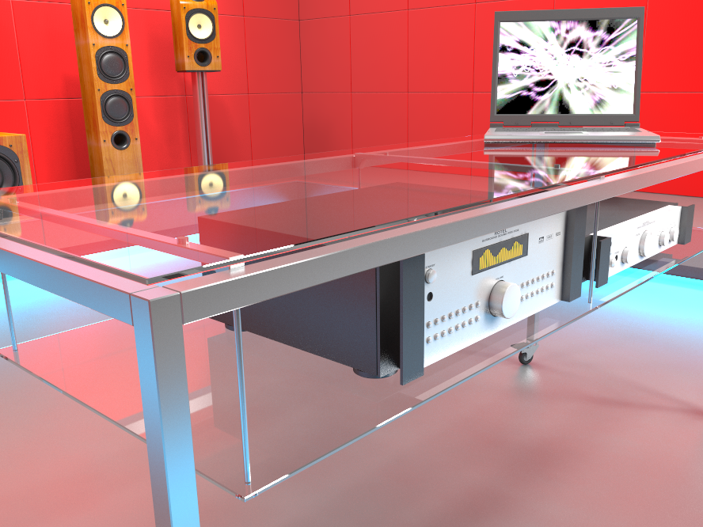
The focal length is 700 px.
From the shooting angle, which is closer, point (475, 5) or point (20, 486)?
point (20, 486)

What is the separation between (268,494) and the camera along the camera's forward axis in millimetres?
1444

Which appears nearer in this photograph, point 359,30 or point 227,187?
point 227,187

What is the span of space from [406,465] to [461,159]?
72 centimetres

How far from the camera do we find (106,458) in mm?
1602

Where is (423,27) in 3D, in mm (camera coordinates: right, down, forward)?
(443, -1457, 4354)

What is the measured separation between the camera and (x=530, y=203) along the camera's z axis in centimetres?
85

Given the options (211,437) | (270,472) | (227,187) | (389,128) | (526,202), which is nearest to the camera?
(270,472)

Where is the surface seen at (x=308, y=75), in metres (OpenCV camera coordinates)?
(-0.31, -1.36, 5.12)

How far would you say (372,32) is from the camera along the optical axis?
464 centimetres

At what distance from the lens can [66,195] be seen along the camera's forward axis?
33.8 inches

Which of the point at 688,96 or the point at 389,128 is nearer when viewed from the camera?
the point at 688,96

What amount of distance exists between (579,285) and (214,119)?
396 cm

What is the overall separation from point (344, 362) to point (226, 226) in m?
0.25

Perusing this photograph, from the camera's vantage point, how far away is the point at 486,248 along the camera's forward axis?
0.87 meters

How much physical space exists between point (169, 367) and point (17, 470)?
1.28 metres

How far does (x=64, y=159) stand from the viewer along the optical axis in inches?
157

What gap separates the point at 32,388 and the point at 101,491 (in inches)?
25.7

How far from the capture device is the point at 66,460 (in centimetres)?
160

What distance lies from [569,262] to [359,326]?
0.40 m

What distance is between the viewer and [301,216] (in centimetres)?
69

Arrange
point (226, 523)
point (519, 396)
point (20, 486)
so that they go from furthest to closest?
point (519, 396) → point (20, 486) → point (226, 523)

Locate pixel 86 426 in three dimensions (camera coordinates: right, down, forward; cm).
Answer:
(-66, 41, 175)
